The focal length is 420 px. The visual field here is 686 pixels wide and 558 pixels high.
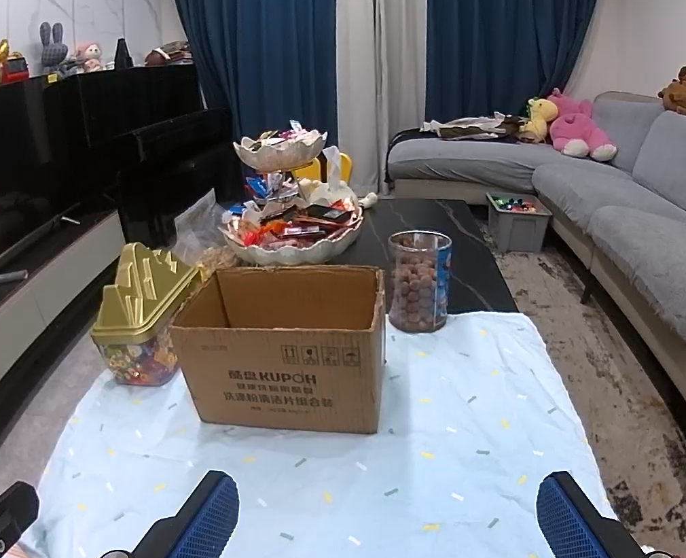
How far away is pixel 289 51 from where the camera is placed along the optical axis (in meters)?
2.515

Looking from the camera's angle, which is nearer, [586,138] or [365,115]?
[586,138]

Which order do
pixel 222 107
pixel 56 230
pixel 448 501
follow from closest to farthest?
pixel 448 501 → pixel 56 230 → pixel 222 107

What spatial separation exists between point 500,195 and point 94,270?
1.977 m

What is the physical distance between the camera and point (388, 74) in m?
2.610

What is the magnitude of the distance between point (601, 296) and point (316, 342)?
57.38 inches

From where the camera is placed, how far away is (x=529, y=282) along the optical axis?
162.5cm

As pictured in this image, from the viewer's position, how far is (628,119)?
6.300 ft

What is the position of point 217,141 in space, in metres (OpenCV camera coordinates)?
(-0.842, -0.943, 2.628)

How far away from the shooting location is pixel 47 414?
1.142 m

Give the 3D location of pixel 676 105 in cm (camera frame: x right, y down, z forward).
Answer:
(163.2, -100.1, 151.0)

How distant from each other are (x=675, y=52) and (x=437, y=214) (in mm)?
2021

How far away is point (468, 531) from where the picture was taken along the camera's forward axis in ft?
1.118

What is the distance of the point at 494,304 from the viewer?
2.389 ft

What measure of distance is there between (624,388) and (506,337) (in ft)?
2.406

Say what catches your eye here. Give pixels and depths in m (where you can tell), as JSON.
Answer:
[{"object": "gold lid", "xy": [145, 323], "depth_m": 0.555}, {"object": "open brown cardboard box", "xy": [286, 357], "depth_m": 0.432}, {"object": "grey bin", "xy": [517, 221], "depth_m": 1.818}, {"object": "light blue cloth", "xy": [354, 499], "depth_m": 0.391}, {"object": "dark table", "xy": [437, 227]}]

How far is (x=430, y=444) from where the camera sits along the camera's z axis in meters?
0.449

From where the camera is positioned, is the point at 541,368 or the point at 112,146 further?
the point at 112,146
